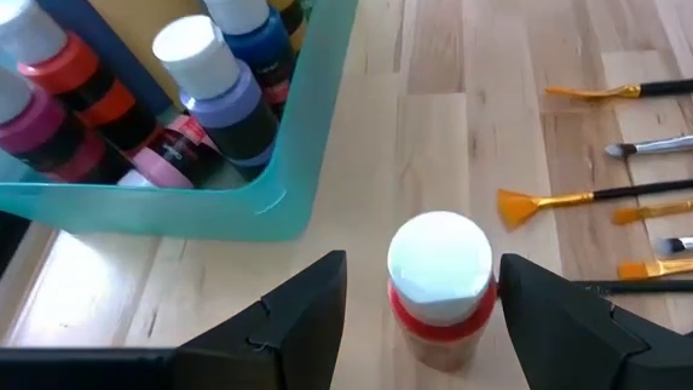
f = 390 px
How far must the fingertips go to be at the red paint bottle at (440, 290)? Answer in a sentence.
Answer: The separation between the fingertips and the red paint bottle at (440, 290) measures 0.015 metres.
